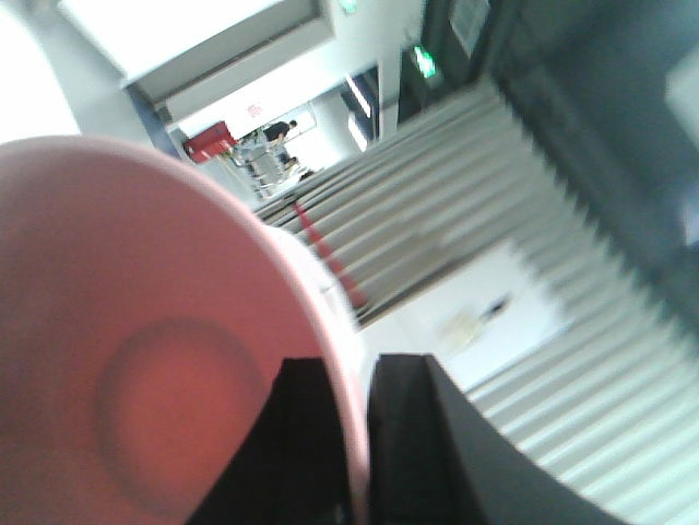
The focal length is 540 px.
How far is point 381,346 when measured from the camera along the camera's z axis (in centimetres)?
298.5

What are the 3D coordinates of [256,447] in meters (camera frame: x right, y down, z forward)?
(-0.014, 0.031, 0.085)

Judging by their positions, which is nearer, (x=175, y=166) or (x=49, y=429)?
(x=175, y=166)

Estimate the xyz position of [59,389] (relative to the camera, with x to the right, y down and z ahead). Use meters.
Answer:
(-0.078, 0.038, 0.148)

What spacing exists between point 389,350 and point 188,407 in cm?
288.5

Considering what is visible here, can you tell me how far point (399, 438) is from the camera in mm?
90

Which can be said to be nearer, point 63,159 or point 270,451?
point 270,451

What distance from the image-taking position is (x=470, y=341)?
292.0 cm

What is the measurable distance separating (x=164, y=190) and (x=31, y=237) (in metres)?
0.038

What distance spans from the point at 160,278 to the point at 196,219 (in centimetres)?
2.8

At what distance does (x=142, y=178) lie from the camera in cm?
11.4

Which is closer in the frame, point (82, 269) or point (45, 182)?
point (45, 182)

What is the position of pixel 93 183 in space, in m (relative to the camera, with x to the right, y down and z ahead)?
(-0.054, -0.014, 0.116)

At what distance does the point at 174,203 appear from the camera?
12.0cm

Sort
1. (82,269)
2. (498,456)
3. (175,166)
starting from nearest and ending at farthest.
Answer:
1. (498,456)
2. (175,166)
3. (82,269)

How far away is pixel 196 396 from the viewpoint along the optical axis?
0.148m

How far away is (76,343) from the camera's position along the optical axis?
0.486 feet

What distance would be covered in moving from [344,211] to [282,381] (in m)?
3.682

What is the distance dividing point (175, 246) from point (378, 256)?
11.688 feet

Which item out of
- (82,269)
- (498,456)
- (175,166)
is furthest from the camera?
(82,269)

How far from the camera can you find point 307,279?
95 millimetres

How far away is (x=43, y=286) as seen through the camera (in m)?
0.138
